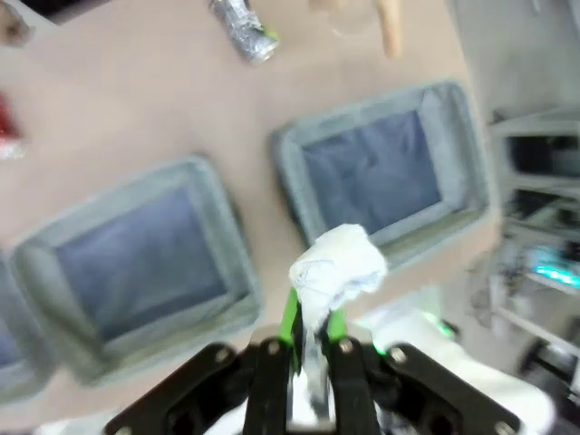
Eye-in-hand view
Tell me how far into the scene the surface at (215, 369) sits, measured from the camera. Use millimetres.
97 millimetres

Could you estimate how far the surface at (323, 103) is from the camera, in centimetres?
44.0 centimetres

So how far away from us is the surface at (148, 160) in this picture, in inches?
15.6 inches

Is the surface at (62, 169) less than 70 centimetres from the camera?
yes

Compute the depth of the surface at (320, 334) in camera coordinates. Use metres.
0.129 metres

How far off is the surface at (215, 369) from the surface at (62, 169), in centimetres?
41.4 centimetres

